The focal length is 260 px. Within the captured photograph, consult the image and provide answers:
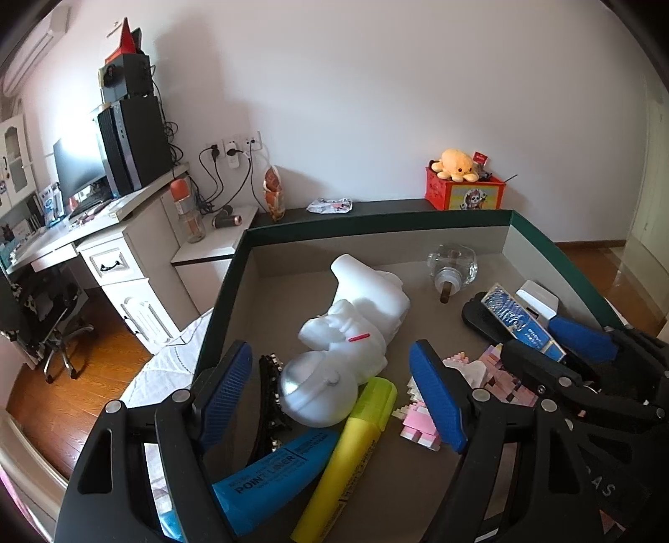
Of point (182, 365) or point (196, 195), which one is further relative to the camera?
point (196, 195)

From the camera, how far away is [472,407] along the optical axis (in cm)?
6.6

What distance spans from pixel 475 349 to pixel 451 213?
12.7 centimetres

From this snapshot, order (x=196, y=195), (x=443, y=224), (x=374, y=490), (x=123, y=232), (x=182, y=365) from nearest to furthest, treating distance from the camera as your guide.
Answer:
(x=374, y=490) → (x=182, y=365) → (x=443, y=224) → (x=123, y=232) → (x=196, y=195)

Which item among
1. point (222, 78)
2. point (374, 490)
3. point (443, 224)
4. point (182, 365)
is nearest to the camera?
point (374, 490)

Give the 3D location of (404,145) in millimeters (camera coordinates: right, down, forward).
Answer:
(333, -572, 996)

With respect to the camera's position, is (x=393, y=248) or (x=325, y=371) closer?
(x=325, y=371)

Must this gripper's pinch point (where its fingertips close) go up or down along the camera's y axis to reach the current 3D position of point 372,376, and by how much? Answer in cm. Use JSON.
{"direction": "down", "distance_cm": 2.3}

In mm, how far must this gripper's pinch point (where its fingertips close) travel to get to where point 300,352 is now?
52

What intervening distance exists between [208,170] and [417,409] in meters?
1.20

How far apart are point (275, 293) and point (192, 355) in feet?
0.30

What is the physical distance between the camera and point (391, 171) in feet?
3.50

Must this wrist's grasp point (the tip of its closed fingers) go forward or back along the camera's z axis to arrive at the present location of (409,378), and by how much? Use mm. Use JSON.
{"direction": "forward", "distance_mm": 20}

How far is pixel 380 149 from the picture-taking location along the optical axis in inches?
39.66

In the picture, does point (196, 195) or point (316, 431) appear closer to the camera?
point (316, 431)

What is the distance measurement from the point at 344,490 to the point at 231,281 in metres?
0.15

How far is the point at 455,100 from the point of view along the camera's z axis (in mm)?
852

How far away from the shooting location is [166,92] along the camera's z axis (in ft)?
2.48

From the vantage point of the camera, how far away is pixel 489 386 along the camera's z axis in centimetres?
11.4

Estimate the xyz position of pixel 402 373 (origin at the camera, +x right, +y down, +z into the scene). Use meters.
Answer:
(0.048, 0.064, 0.154)

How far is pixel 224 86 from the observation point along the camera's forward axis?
79.3 centimetres

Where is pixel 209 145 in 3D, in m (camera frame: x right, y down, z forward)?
(-0.526, -0.574, 0.949)

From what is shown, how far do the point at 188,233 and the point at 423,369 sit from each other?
1036 mm

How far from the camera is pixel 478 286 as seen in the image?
0.21 m

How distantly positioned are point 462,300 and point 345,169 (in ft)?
3.25

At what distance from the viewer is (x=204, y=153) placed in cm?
96.1

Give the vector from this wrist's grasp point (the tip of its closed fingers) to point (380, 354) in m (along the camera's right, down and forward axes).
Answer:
(0.029, 0.009, 0.006)
